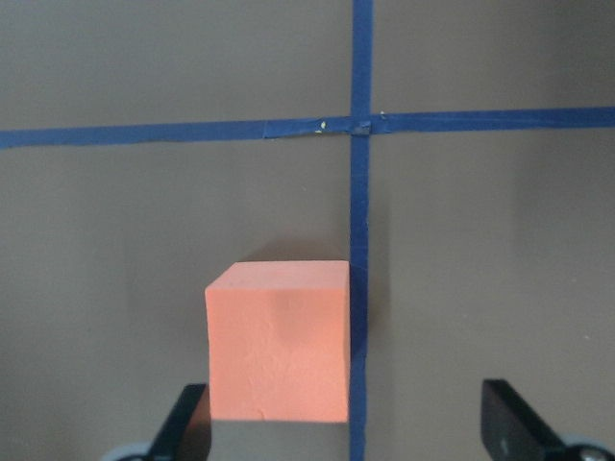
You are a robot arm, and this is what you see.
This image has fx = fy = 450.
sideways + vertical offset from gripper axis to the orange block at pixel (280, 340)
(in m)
Shift 0.024 metres left and 0.010 metres up.
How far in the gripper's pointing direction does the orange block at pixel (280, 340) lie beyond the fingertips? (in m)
0.028 metres along the approach axis.
